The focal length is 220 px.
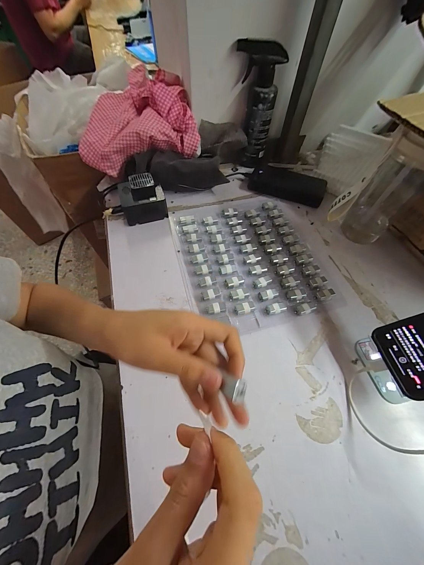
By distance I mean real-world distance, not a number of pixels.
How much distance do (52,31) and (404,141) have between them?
1.757m

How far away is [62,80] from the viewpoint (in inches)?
22.09

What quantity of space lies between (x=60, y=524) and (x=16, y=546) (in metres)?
0.032

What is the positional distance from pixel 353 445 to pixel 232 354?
207mm

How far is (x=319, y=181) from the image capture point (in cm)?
44.9

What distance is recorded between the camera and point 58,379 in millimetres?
217

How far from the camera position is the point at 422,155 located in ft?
0.938

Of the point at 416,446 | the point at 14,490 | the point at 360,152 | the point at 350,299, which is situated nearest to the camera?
the point at 14,490

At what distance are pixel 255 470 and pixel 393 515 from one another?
0.142 m

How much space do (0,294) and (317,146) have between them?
72.4 centimetres

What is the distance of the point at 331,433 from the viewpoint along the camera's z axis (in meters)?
0.258

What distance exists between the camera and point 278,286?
34.9cm

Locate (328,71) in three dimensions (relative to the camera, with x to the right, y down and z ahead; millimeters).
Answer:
(239, -432, 453)

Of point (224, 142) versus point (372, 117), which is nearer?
point (224, 142)

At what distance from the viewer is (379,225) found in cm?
39.3

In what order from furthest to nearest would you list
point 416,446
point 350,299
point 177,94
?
point 177,94 → point 350,299 → point 416,446

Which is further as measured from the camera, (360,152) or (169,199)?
(360,152)

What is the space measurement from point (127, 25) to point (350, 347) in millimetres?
1611

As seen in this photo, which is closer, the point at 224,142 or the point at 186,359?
the point at 186,359

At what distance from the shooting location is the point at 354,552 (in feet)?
0.683

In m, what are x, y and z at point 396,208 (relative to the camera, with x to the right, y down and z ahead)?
(0.296, -0.119, 0.354)

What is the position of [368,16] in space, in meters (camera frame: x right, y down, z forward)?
(0.288, -0.487, 0.405)

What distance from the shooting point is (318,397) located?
277 mm
